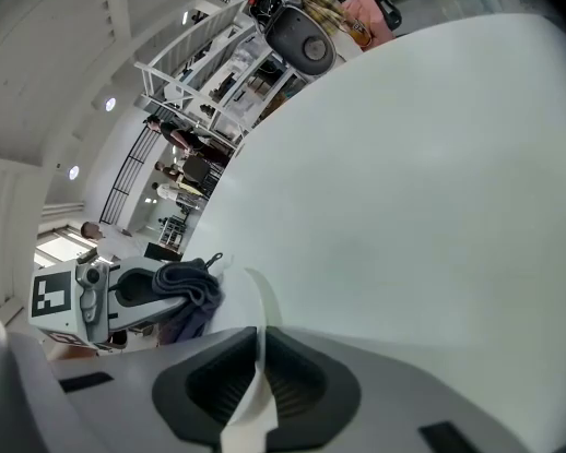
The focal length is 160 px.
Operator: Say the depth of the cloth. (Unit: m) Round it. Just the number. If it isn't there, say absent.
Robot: 0.16
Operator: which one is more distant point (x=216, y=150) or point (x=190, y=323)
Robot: point (x=216, y=150)
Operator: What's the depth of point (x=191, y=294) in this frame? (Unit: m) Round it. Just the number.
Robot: 0.16
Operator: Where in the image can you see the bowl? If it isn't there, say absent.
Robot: absent
